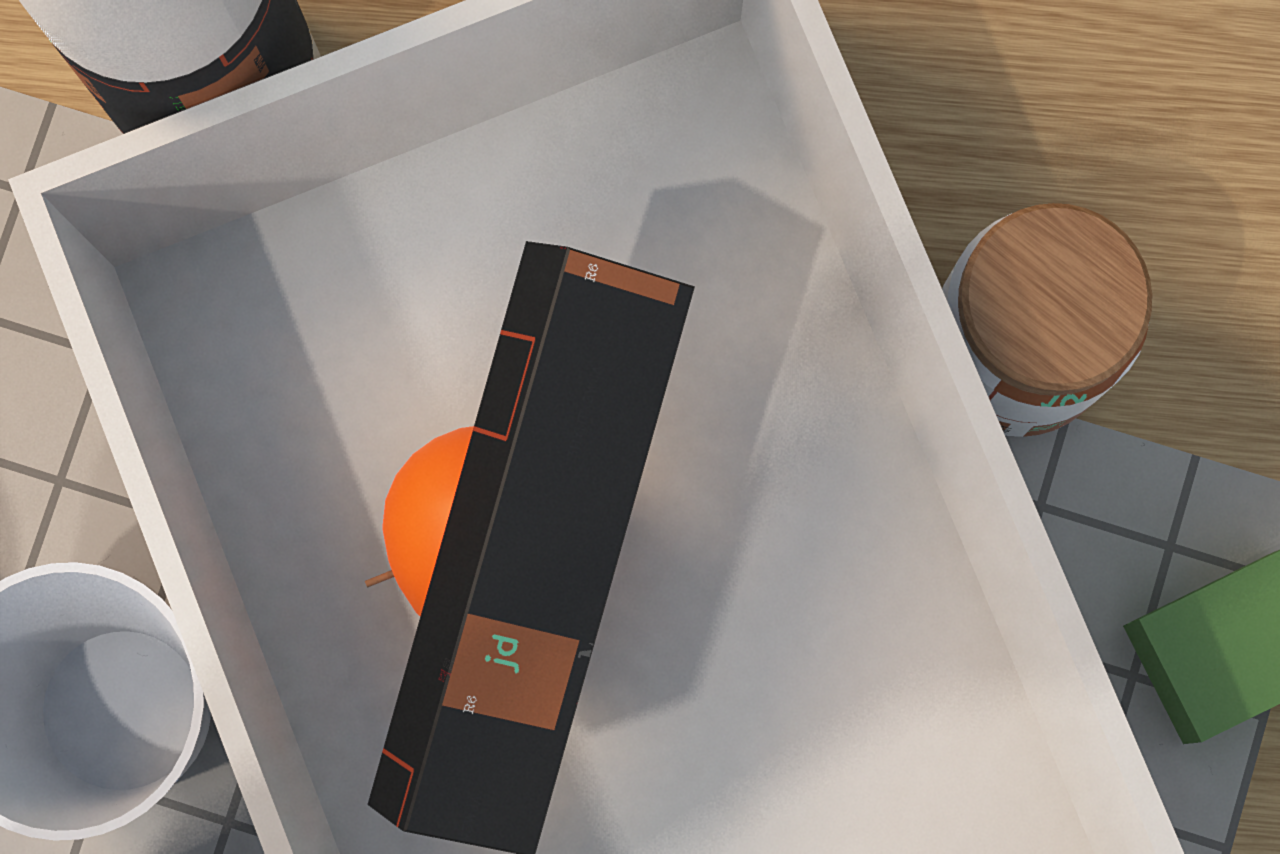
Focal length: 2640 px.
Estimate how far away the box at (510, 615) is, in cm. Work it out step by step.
Physical span ~ 18.8 cm
Edges: (448, 839), (611, 260)
Apparent span = sqrt((611 - 448)**2 + (839 - 260)**2) = 602 px
Depth = focal length * physical span / apparent span = 2640 * 18.8 / 602 = 82.4 cm
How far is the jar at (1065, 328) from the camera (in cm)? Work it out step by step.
Physical span ~ 6.8 cm
Edges: (1016, 212), (1096, 400)
Apparent span = sqrt((1096 - 1016)**2 + (400 - 212)**2) = 204 px
Depth = focal length * physical span / apparent span = 2640 * 6.8 / 204 = 88.0 cm
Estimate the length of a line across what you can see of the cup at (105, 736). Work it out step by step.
Physical span ~ 8.3 cm
Edges: (105, 568), (105, 832)
Apparent span = 832 - 568 = 264 px
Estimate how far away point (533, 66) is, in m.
0.915
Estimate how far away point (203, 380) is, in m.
0.945
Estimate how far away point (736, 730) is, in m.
0.927
